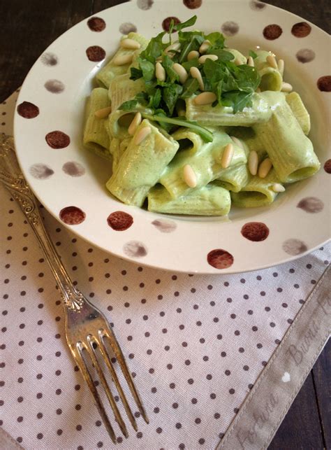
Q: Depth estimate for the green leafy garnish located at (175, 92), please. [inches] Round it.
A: 16 inches
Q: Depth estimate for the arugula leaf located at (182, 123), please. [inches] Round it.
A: 15 inches
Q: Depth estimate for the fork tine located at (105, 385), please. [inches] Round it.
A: 14 inches
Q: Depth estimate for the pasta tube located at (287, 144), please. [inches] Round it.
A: 16 inches
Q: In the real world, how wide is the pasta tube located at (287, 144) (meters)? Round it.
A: 0.03 meters
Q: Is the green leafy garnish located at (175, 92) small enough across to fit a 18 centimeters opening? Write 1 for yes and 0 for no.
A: 1
